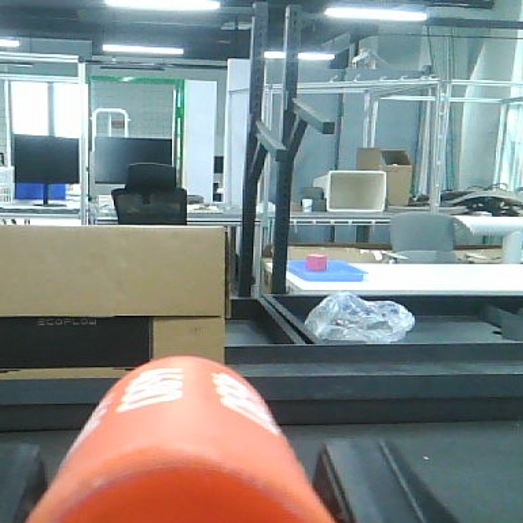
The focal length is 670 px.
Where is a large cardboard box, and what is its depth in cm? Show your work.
Pixel: (11, 301)
Edges: (58, 226), (58, 375)
Span in the image = 375 - 226 = 149 px
Physical span: about 20.6 cm
Distance from the camera = focal length * physical span / span in the image = 670 * 20.6 / 149 = 92.6 cm
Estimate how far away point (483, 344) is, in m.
1.206
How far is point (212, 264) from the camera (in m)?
0.937
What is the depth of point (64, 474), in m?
0.087
